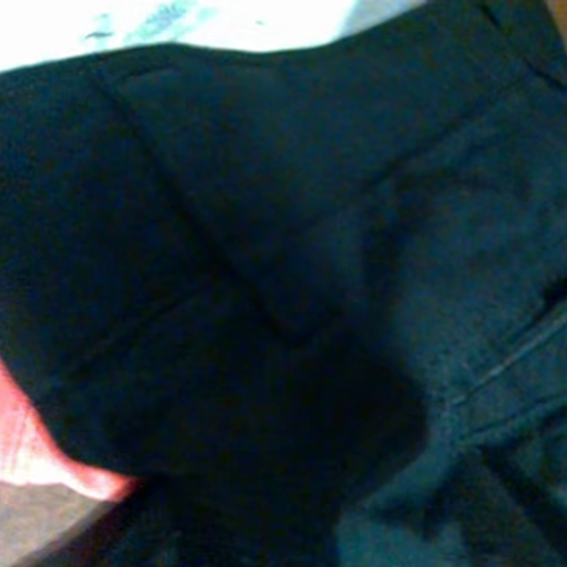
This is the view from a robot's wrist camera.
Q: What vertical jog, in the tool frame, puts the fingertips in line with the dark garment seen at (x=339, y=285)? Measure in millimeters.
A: down by 21mm
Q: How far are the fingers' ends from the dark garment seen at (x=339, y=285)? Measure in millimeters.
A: 126mm
